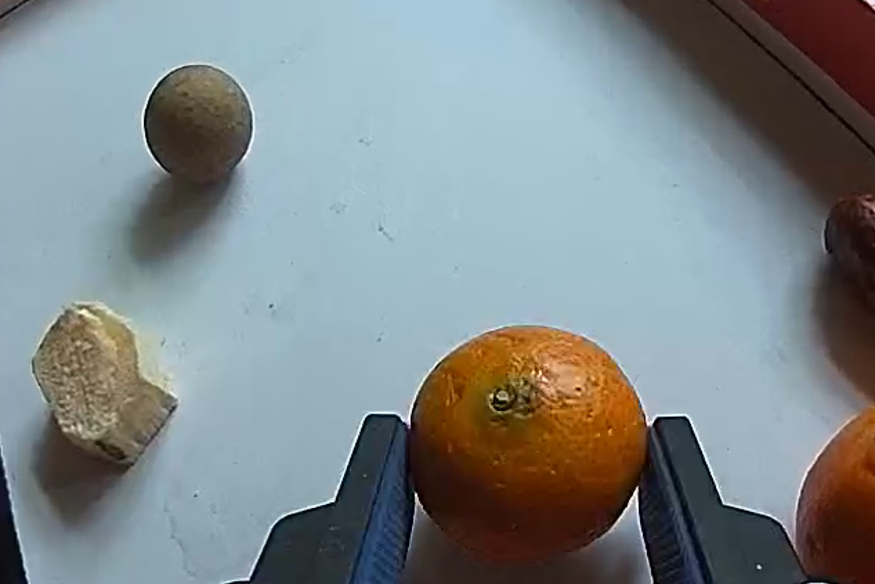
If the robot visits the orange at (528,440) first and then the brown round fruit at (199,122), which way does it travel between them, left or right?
left
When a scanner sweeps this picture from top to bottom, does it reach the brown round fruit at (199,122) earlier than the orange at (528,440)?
yes
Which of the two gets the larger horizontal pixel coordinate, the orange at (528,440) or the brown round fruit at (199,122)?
the orange
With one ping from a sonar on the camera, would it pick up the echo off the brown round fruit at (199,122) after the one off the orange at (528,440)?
yes
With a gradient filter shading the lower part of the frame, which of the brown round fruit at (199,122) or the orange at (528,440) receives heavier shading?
the orange
